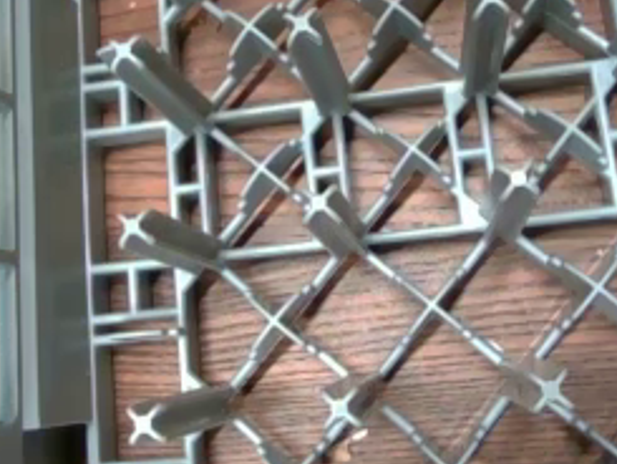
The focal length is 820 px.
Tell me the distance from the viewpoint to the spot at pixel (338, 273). ~0.302 meters
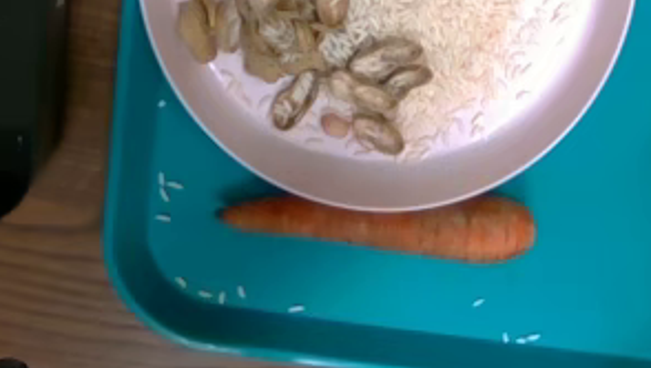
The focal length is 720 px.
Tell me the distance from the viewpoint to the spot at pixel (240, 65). ~0.285 meters
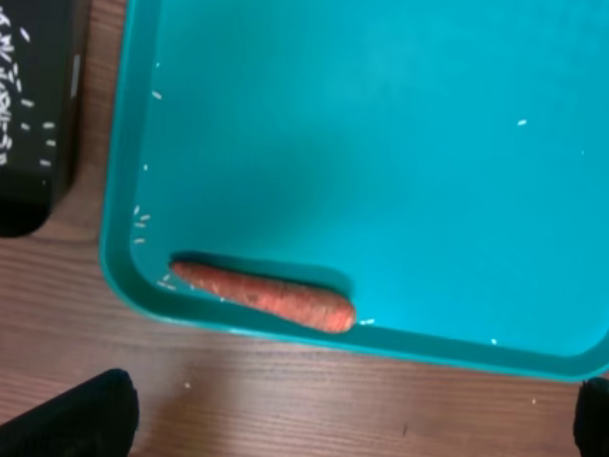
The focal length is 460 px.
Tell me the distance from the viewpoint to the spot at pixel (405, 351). ~0.343 meters
